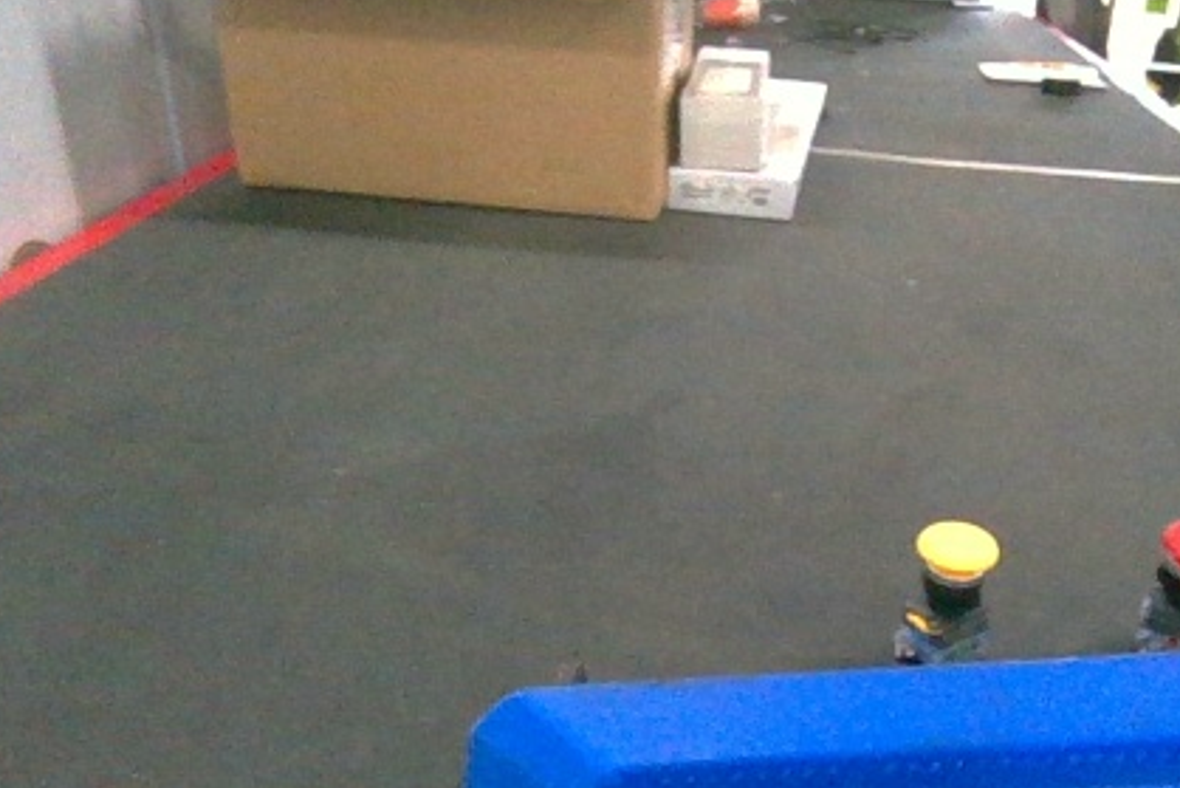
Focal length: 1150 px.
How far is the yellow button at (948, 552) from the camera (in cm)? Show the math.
Actual size ≈ 4.0 cm
Opposite edges: (918, 552), (997, 552)
Size in the image = 997 − 918 = 79 px
Depth = focal length × actual size / size in the image = 1150 × 4.0 / 79 = 58.2 cm
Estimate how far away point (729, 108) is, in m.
1.222
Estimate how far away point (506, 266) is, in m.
1.095
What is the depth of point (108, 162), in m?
1.172
